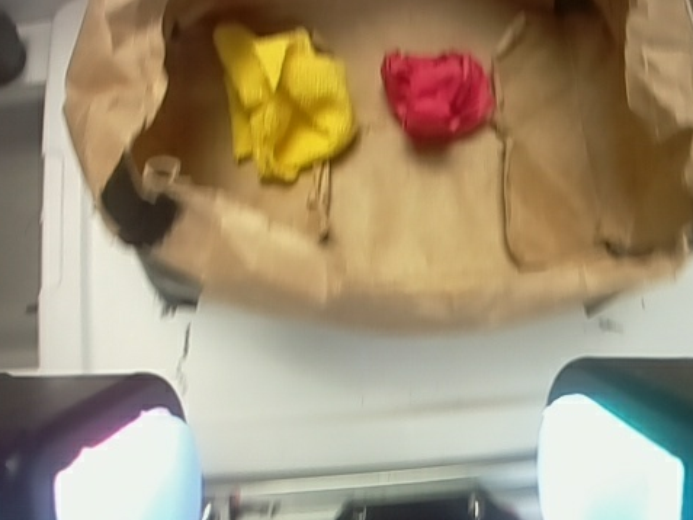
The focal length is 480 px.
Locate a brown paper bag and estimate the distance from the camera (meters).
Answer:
(390, 295), 0.137 meters

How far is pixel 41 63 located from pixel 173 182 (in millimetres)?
227

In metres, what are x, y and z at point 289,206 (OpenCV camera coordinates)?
(-0.031, -0.029, 0.265)

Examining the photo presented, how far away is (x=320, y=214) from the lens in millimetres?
262

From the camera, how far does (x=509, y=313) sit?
0.470 ft

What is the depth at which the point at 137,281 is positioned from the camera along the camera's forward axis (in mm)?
269

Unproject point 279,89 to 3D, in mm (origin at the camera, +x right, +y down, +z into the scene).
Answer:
(-33, -84, 232)

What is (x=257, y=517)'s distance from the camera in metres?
0.253

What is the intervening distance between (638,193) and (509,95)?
0.091 m

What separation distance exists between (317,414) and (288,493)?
4.3cm

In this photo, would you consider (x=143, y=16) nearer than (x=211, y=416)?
Yes

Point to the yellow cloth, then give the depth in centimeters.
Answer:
(285, 99), 23.7 centimeters

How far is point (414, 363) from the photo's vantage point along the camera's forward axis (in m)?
0.260

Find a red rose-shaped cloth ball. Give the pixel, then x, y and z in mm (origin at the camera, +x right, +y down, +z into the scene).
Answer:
(436, 95), at (45, -82, 234)

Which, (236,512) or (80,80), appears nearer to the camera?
(80,80)

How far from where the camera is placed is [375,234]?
10.57 inches

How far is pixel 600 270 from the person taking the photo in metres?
0.143

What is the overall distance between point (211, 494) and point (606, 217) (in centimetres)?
26.3

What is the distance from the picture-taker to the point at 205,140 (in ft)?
0.894

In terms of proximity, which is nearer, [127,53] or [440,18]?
[127,53]
